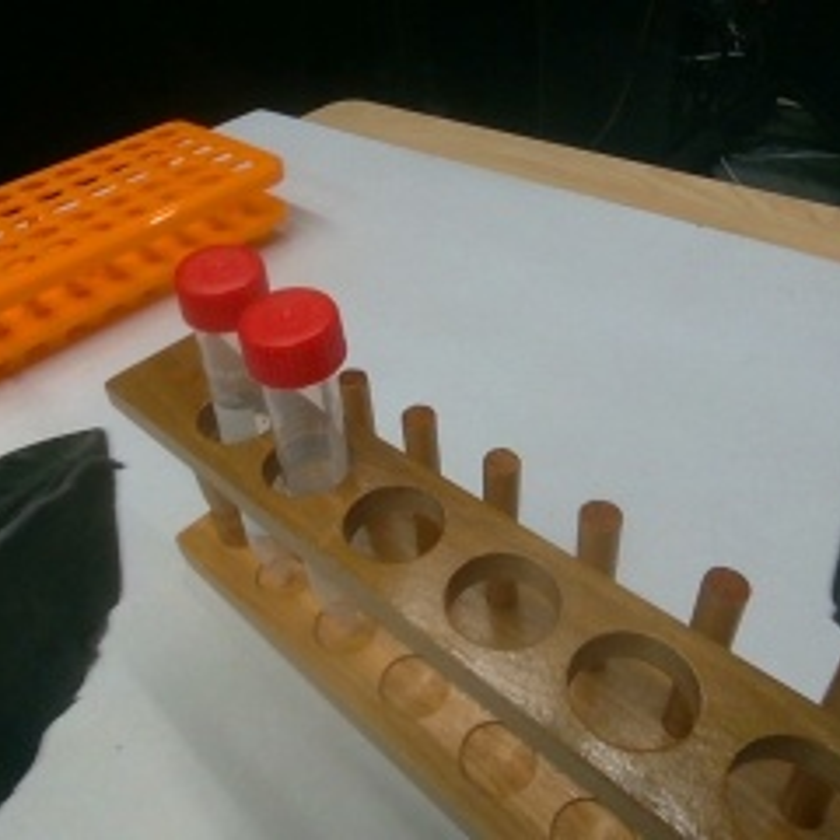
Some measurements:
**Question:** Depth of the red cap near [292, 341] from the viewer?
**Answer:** 5.7 in.

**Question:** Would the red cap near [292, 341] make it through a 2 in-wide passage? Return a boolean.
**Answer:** True

